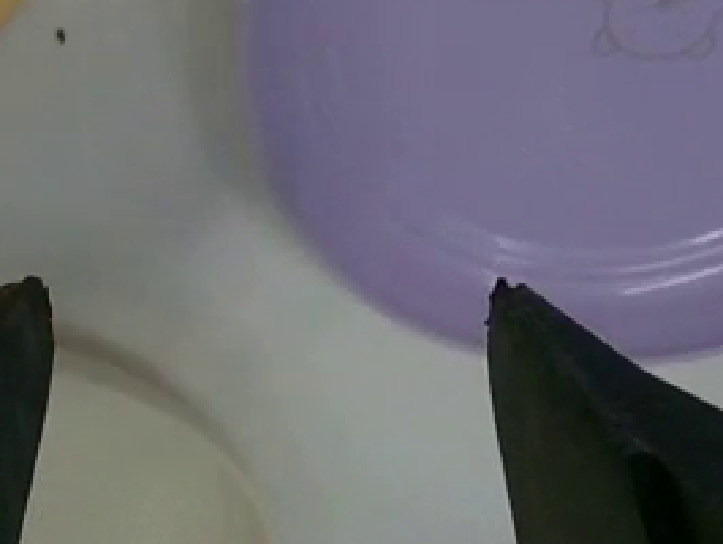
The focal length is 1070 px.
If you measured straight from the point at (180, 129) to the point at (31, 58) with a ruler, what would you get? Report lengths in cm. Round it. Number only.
4
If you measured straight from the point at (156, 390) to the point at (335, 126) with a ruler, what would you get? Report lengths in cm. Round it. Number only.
10
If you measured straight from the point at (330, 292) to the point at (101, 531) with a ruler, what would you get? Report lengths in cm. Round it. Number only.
12
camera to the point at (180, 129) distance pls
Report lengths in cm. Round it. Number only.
25
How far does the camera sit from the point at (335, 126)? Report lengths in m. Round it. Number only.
0.25
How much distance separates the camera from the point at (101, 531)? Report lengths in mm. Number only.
348
